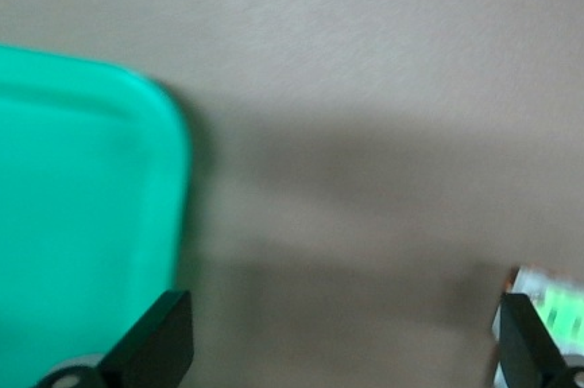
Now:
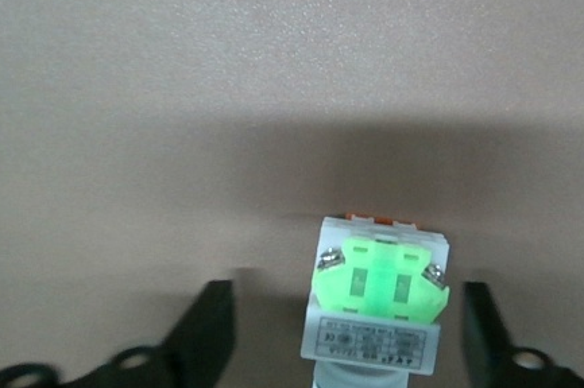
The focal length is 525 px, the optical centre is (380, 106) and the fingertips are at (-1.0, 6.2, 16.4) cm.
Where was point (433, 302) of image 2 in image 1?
out of view
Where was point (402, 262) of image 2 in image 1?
[579, 307]
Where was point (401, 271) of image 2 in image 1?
[577, 313]
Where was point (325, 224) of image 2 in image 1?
[522, 272]
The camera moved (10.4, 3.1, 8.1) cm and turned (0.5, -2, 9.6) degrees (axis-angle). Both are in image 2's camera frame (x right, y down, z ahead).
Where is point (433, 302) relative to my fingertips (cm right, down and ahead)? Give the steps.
Match in image 1: out of view, so can't triangulate
Depth by eye: about 14.6 cm
Right of the camera = (x - centre x) * depth / focal length = (433 - 380) * 14.6 / 525 = 1.5 cm
Down from the camera = (y - centre y) * depth / focal length = (302 - 106) * 14.6 / 525 = 5.5 cm
From the fingertips = (right, down, depth) - fingertips = (1.5, 5.5, 14.6) - (-1.0, 6.2, 16.4) = (2.5, -0.7, -1.8) cm
Is that point where the fingertips would close? maybe
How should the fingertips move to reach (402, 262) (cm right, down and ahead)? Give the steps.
Match in image 1: (579, 307)
Lens distortion: small
Corrected for the turn = (579, 307) rotated by (-0.5, 2, -9.6) degrees = (633, 277)
Disparity in x = 633 - 402 = 231 px
Pixels from centre = 633 - 380 = 253 px
Depth = (focal length * move right - pixels from centre * move ahead) / disparity = (525 * 10.4 - 253 * 8.1) / 231 = (5460 - 2049.3) / 231 = 3410.7 / 231 = 14.8 cm
Right of the camera = (x - centre x) * depth / focal length = (402 - 380) * 14.8 / 525 = 0.6 cm
Down from the camera = (y - centre y) * depth / focal length = (262 - 106) * 14.8 / 525 = 4.4 cm
From the fingertips = (right, down, depth) - fingertips = (0.6, 4.4, 14.8) - (-1.0, 6.2, 16.4) = (1.6, -1.8, -1.6) cm
Is that point where the fingertips would close? no
